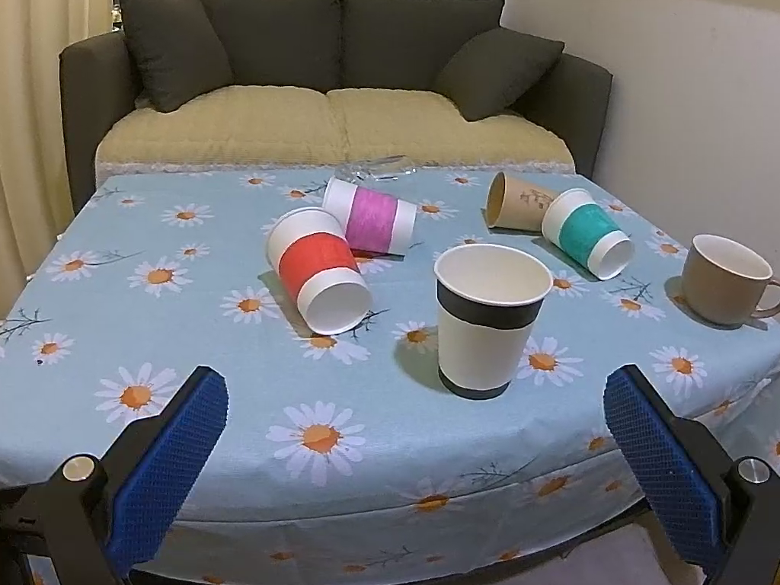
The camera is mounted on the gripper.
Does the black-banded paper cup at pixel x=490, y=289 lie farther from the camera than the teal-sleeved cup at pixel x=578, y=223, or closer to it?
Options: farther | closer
closer

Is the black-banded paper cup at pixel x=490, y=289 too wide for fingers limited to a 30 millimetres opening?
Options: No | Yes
Yes

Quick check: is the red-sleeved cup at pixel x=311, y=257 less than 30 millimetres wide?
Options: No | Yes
No

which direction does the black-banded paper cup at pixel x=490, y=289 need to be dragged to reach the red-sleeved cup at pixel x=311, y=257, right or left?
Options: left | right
left

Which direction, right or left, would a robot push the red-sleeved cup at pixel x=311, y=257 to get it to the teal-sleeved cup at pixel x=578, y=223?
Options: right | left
right

